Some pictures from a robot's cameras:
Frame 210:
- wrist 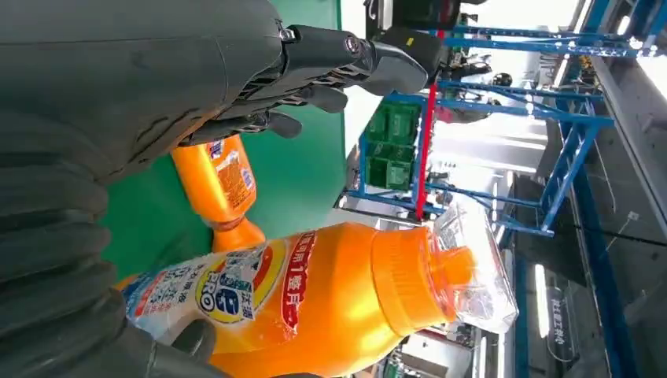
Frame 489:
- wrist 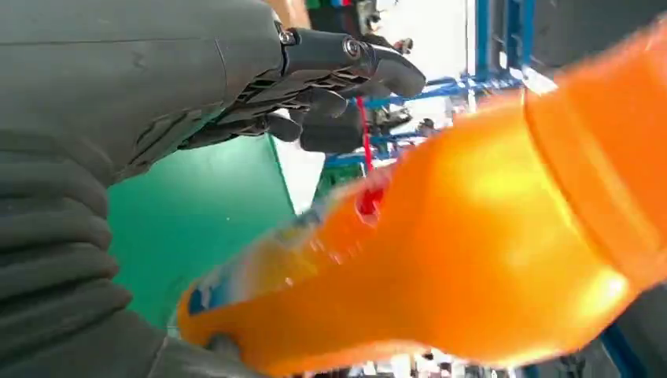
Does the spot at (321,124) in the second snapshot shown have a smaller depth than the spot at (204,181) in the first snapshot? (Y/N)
N
